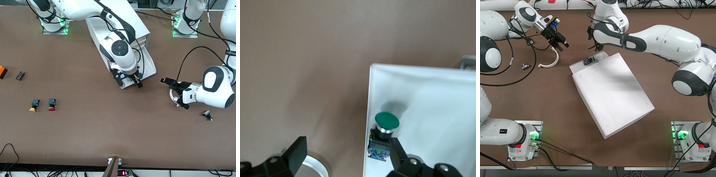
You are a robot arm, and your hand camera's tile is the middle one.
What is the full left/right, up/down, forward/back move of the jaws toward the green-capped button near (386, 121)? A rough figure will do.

From the current fingertip position, the green-capped button near (386, 121) is reached by moving 5 centimeters right, 0 centimeters up and 6 centimeters forward.

